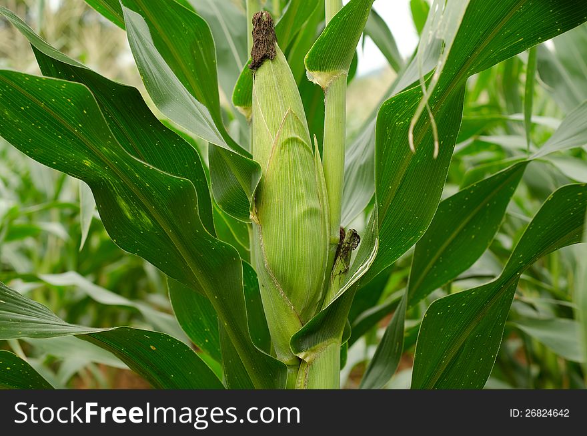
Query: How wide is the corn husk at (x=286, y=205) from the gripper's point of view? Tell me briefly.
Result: Just about 2.2 inches.
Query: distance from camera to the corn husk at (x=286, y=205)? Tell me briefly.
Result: It's roughly 23.2 inches from the lens.
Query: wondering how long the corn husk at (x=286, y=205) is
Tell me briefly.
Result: Around 9.4 inches, longest side.
